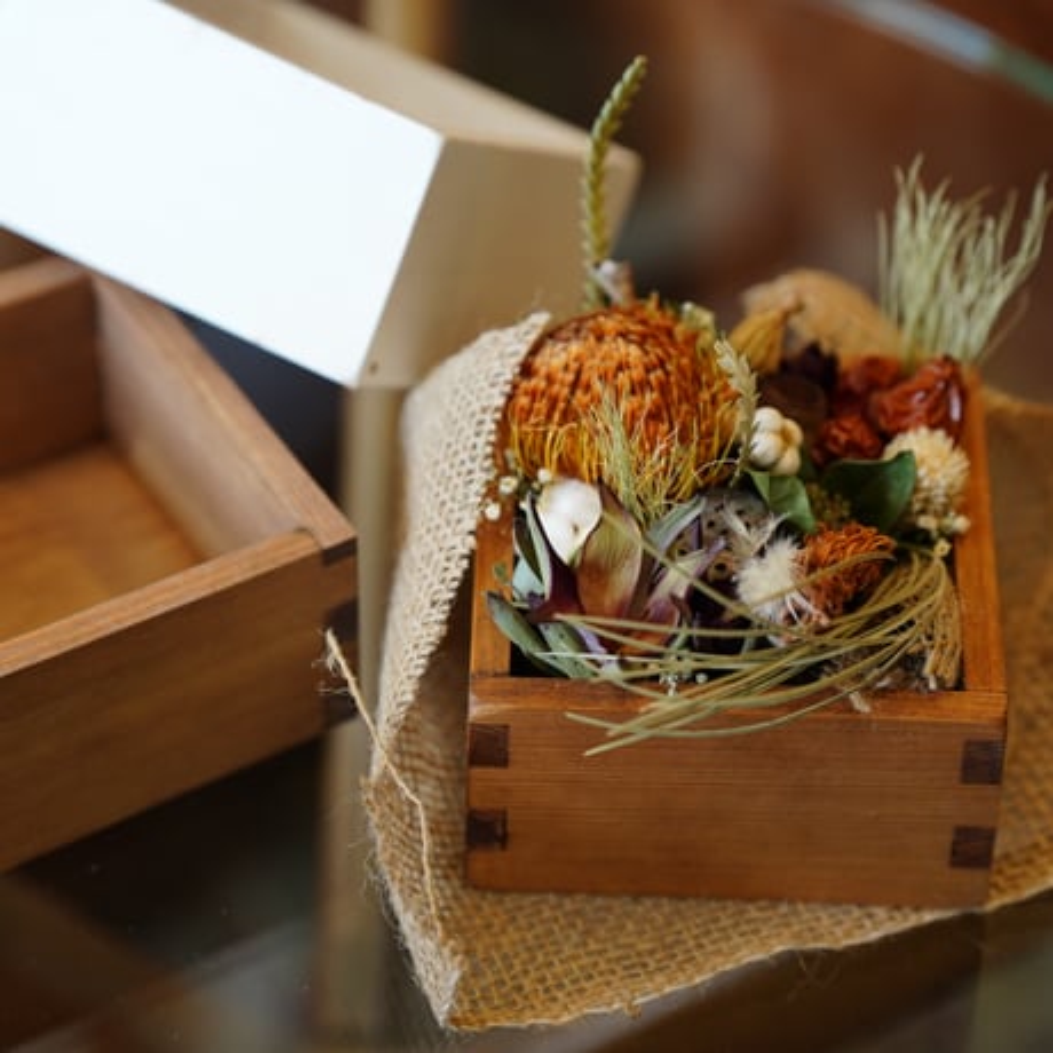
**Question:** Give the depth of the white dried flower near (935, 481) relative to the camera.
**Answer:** 583 millimeters

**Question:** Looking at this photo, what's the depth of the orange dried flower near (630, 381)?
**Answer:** 568 millimeters

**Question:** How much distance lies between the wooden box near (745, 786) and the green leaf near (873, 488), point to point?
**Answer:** 67 millimeters

